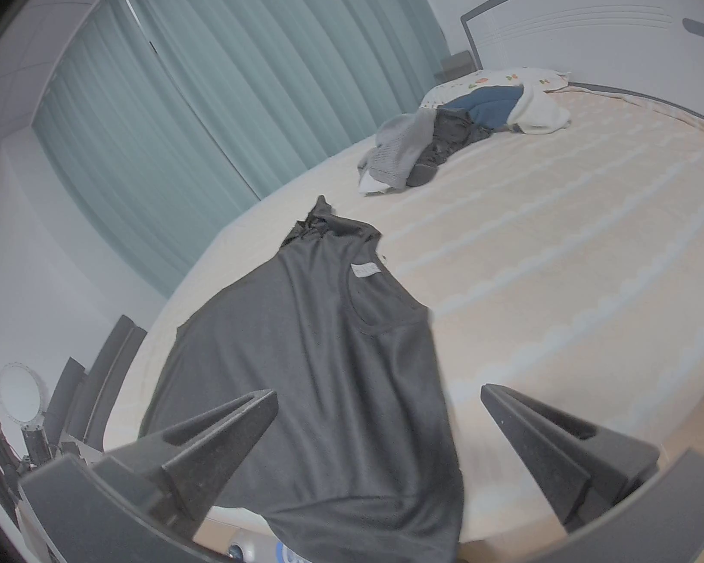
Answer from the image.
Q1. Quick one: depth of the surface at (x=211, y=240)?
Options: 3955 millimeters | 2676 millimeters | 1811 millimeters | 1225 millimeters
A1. 1811 millimeters

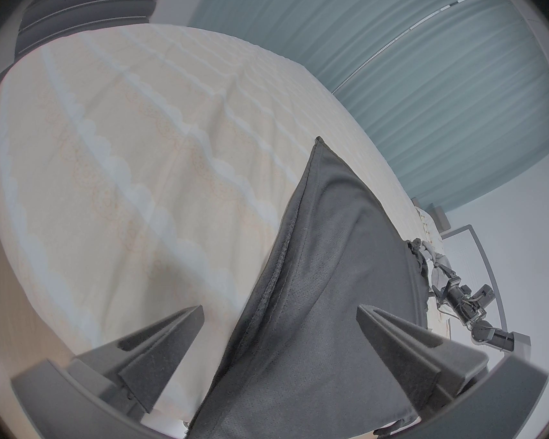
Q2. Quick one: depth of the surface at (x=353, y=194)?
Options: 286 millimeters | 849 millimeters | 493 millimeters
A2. 286 millimeters

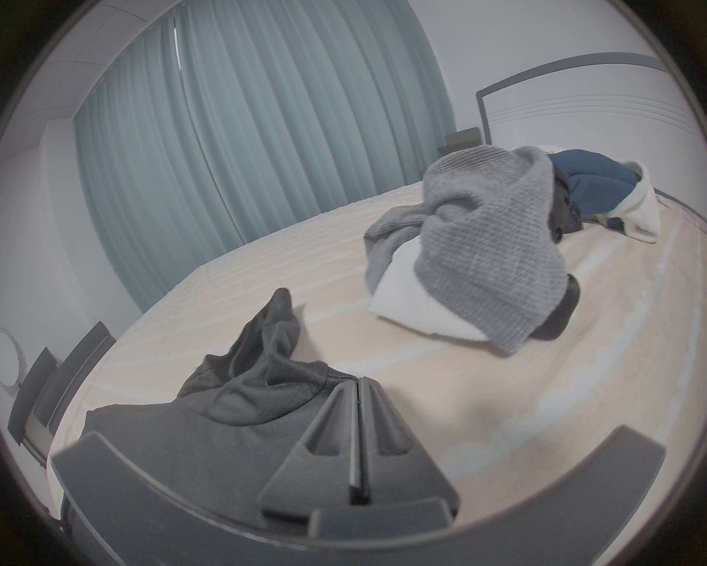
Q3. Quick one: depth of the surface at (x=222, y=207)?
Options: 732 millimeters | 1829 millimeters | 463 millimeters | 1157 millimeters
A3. 1157 millimeters

